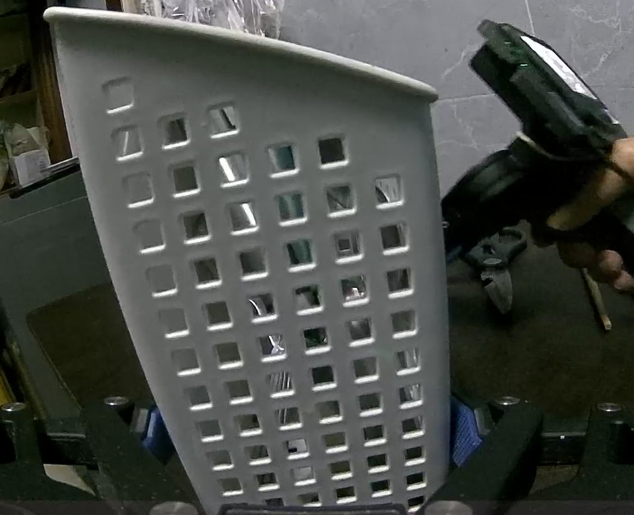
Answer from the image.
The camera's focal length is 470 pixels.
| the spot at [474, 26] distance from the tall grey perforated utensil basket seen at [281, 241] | 20.2 inches. |
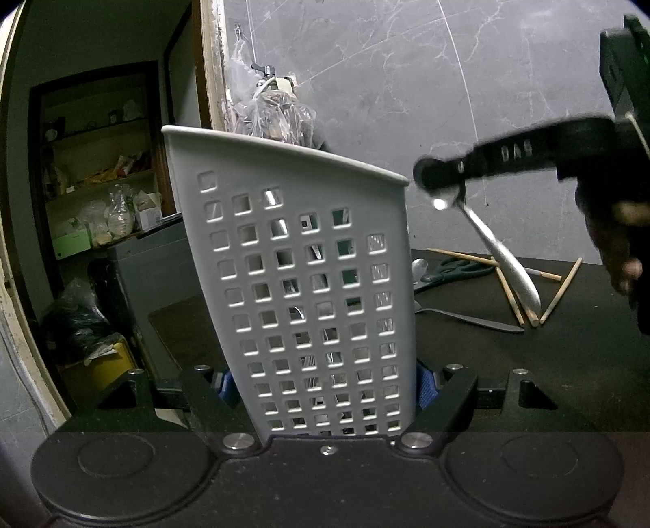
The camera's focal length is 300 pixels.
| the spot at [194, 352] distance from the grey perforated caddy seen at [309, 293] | 11.2 inches. |
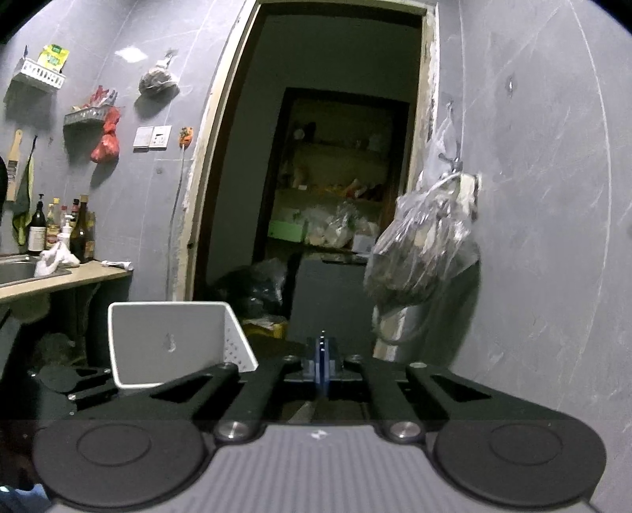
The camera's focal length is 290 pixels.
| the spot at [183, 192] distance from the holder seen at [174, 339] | 31.9 inches. |
